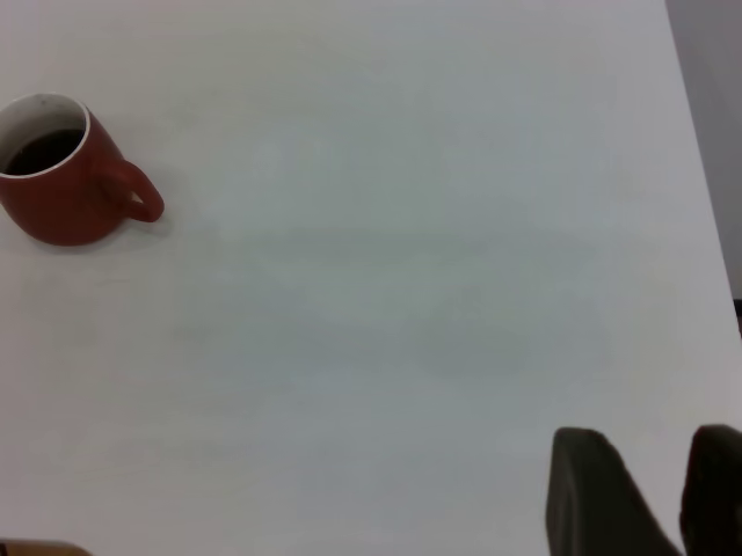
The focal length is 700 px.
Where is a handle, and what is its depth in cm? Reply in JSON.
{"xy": [122, 173], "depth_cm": 52.4}
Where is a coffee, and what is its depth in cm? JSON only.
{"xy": [50, 150], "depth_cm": 55.5}
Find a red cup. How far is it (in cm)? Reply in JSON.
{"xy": [71, 203], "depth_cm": 52.4}
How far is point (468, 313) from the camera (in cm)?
53.5
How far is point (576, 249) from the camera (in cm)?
56.3
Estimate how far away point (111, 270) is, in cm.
55.5
